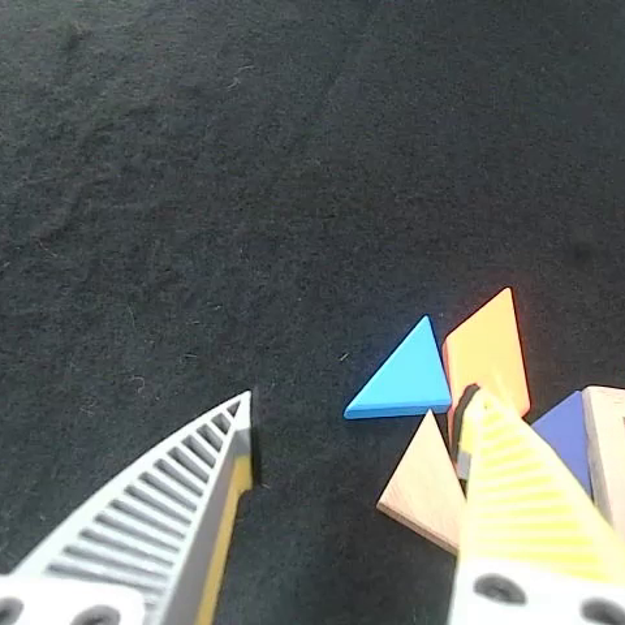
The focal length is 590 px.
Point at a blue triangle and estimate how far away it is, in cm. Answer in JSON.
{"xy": [409, 384], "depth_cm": 18.9}
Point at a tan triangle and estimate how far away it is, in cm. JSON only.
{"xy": [423, 498], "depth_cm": 17.2}
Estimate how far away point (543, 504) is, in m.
0.10
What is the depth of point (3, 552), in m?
0.16
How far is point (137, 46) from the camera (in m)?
0.28
